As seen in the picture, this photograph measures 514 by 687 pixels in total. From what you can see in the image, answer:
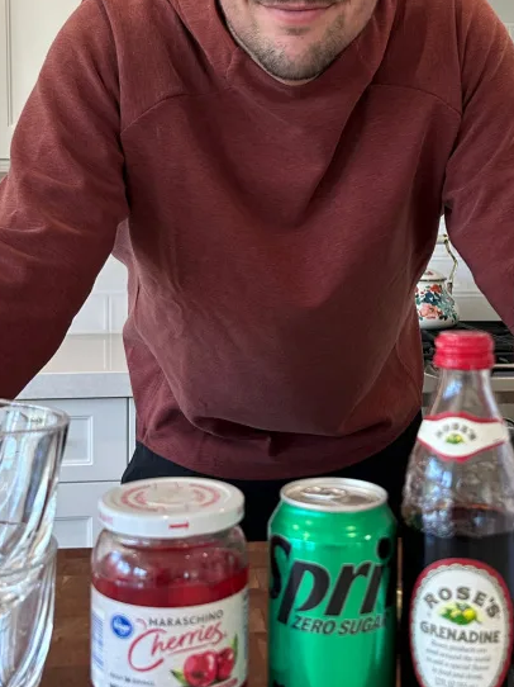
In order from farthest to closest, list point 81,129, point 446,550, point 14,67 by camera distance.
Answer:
point 14,67 > point 81,129 > point 446,550

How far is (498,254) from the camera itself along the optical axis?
1.09 metres

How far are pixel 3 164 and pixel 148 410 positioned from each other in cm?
93

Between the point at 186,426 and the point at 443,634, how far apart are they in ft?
2.73

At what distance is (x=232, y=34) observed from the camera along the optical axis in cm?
109

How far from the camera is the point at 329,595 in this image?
0.52 metres

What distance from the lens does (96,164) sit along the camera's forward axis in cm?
103

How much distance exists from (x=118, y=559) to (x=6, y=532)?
9 centimetres

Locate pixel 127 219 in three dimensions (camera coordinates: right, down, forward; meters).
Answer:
(-0.15, -0.14, 1.18)

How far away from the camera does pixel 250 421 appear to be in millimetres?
1244

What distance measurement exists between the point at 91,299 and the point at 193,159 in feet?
4.50

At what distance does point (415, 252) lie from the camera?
124 cm

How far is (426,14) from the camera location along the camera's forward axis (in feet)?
3.74

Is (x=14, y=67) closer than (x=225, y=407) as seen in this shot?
No

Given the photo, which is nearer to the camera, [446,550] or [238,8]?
[446,550]

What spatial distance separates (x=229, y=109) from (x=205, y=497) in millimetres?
651

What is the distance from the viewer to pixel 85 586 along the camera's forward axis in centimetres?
80

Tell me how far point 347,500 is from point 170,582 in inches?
3.9

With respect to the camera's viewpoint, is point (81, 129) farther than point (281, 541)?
Yes

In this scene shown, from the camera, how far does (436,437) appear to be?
1.73ft

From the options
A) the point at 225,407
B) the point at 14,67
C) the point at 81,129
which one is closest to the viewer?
the point at 81,129

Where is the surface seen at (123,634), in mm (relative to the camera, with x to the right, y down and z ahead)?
(-66, 144, 523)

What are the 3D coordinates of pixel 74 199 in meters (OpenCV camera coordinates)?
(-0.18, -0.14, 0.98)
